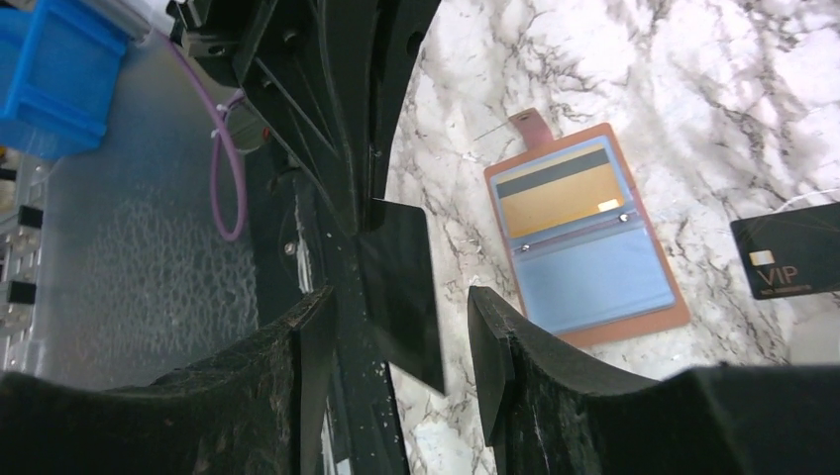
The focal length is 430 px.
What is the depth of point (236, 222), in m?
0.465
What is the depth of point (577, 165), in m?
0.325
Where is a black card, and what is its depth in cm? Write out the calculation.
Position in the image: (788, 241)
Edge pixels: (784, 211), (798, 294)
Size in pixels = √((798 − 784)² + (294 − 211)²) = 84 px
True size ≈ 5.3 cm
Distance from the camera = focal length × true size / size in pixels = 430 × 5.3 / 84 = 27.1 cm
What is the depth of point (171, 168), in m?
0.538
